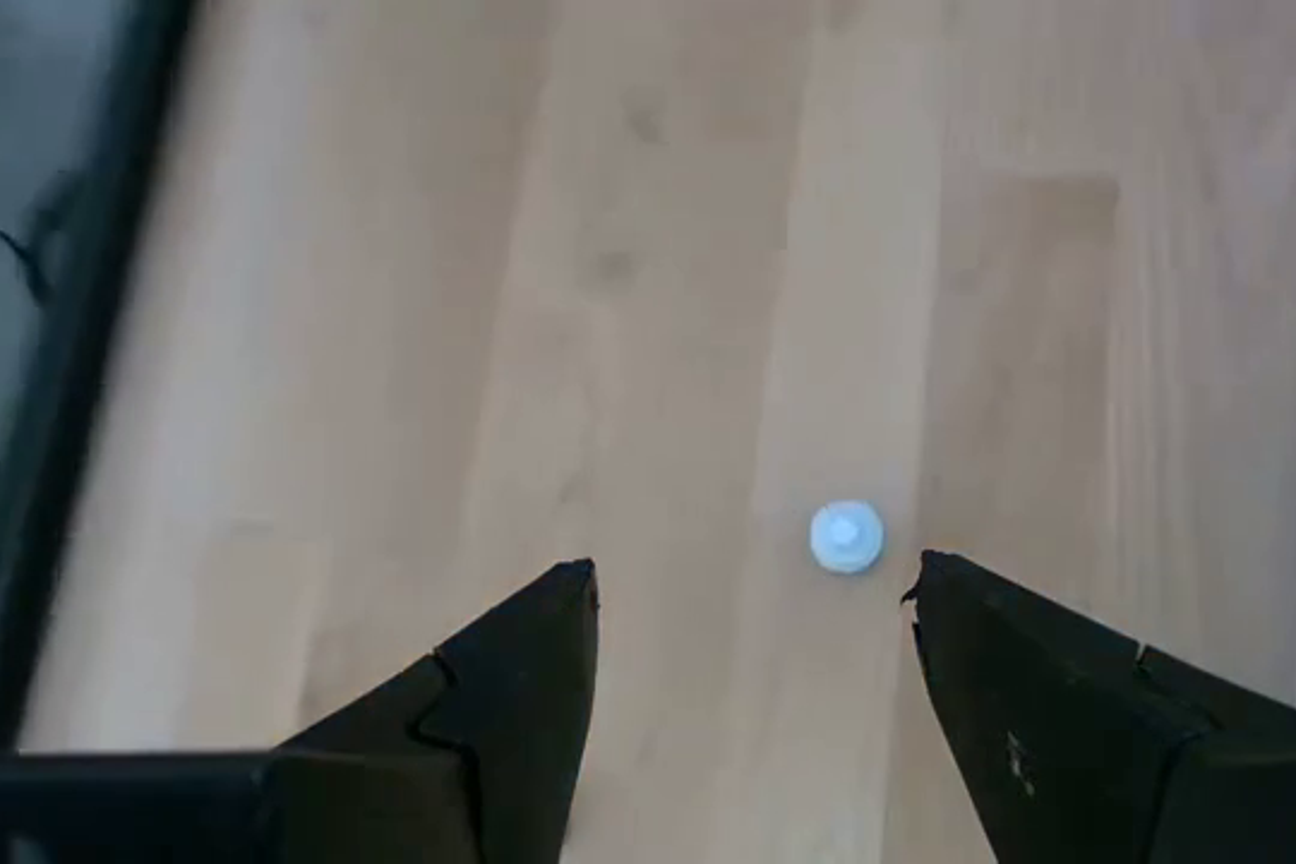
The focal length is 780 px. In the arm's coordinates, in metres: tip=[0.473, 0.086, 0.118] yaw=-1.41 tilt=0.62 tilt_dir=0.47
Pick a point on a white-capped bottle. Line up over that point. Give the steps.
White-capped bottle: at (846, 536)
Going straight down, the gripper lands at: (807, 603)
Error right in the picture ≈ 0.013 m
Error up in the picture ≈ 0.015 m
Picture right, in the arm's axes = (cos(yaw), sin(yaw)) = (cos(-1.41), sin(-1.41)) = (0.160, -0.987)
Picture up, in the arm's axes = (-sin(yaw), cos(yaw)) = (0.987, 0.160)
Move = error right · picture right + error up · picture up = 0.013 · (0.160, -0.987) + 0.015 · (0.987, 0.160) = (0.017, -0.010) m
New position = tip + move = (0.473, 0.086) + (0.017, -0.010) = (0.490, 0.076) m
Length of the move = √(0.017² + (-0.010)²) = 0.01972 m
Already lined up (within 0.02 m)? 0.01972 < 0.02, so yes
